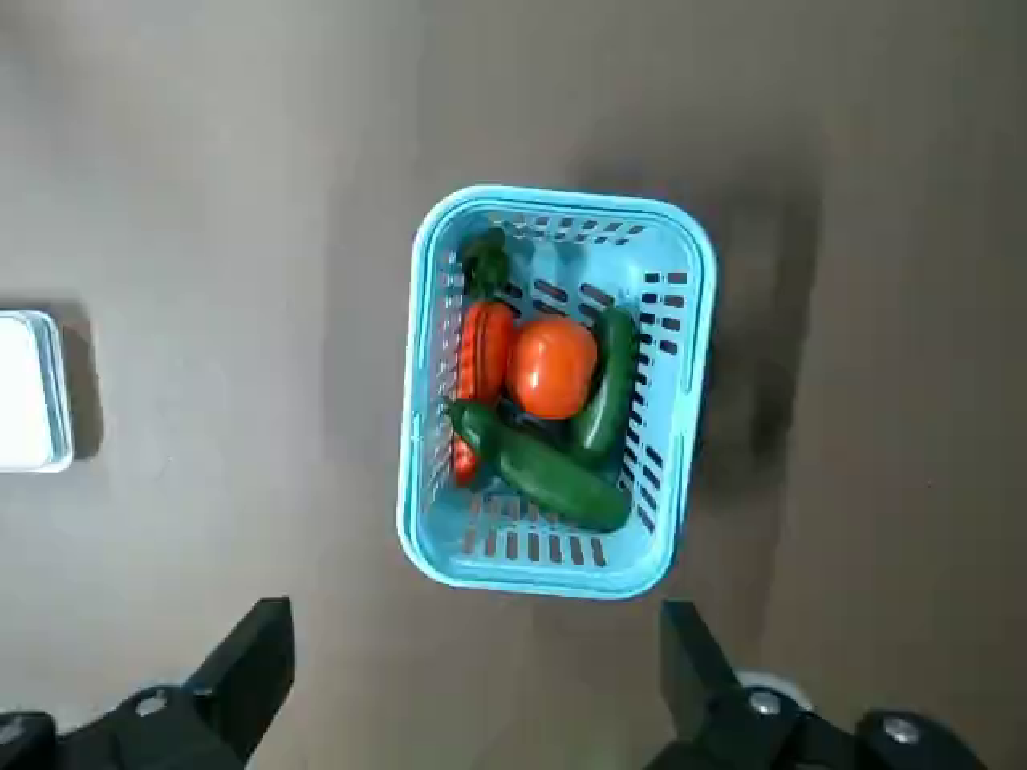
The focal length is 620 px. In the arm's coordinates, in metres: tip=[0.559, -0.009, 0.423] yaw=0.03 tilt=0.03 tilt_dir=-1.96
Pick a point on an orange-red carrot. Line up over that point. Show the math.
Orange-red carrot: pixel (483, 352)
Where the gripper would land: (512, 392)
Gap right in the picture ≈ -0.024 m
Gap up in the picture ≈ 0.032 m
Picture right, in the arm's axes = (cos(yaw), sin(yaw)) = (cos(0.03), sin(0.03)) = (1.000, 0.030)
Picture up, in the arm's axes = (-sin(yaw), cos(yaw)) = (-0.030, 1.000)
Move = gap right × picture right + gap up × picture up = -0.024 × (1.000, 0.030) + 0.032 × (-0.030, 1.000) = (-0.025, 0.031) m
Target = tip + move = (0.559, -0.009) + (-0.025, 0.031) = (0.534, 0.022) m
Distance to move = √((-0.025)² + 0.031²) = 0.040 m
Lined up already (within 0.02 m)? 0.040 ≥ 0.02, so no
